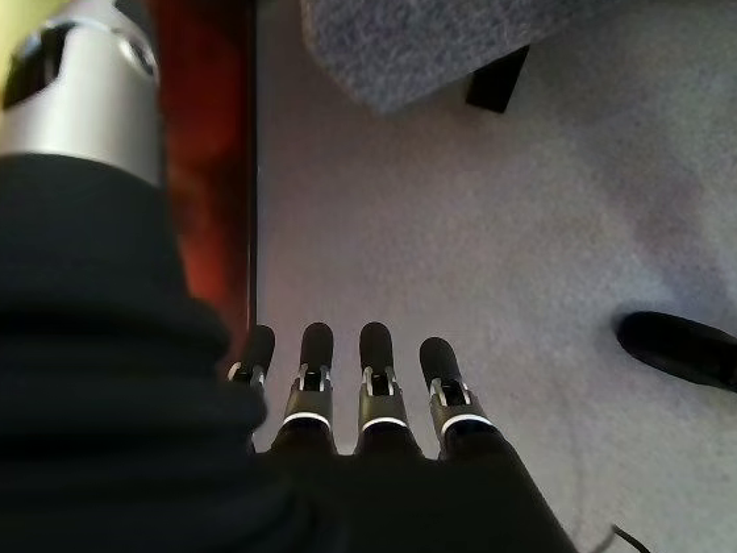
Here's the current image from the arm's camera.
Between the spot at (584, 134) and the spot at (90, 15), the one that comes first in depth is the spot at (90, 15).
The spot at (132, 123) has a depth from the camera of 6 cm.
Of the spot at (57, 44) and the spot at (195, 213), the one farther from the camera is the spot at (195, 213).
Measured point to point, the spot at (584, 134) and the spot at (195, 213) are 78 cm apart.
The depth of the spot at (408, 285) is 79 cm.
Measured point to point, the spot at (132, 123) and the spot at (408, 285) are 73 cm apart.
The distance separating the spot at (90, 15) and the spot at (57, 44) is roughly 1 cm.
From where the picture was taken, the spot at (661, 545) is about 58 cm away.
